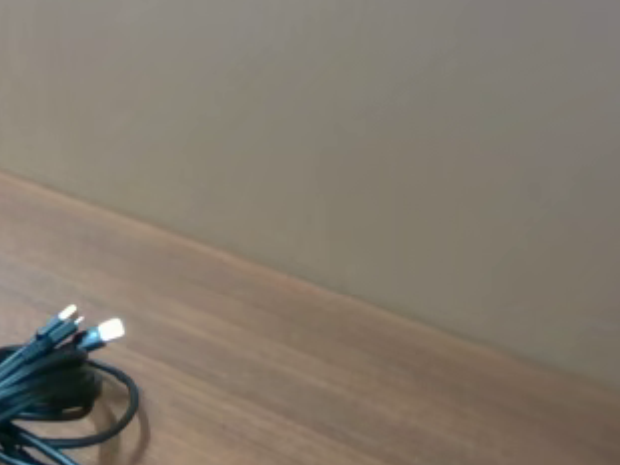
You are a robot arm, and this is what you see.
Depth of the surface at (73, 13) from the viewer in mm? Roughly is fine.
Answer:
About 681 millimeters.
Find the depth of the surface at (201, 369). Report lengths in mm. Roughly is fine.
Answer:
It's 469 millimeters away.
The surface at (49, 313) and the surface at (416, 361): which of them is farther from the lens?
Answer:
The surface at (416, 361) lies farther out.
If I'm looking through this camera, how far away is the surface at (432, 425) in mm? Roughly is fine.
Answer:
Estimated at 479 millimeters.
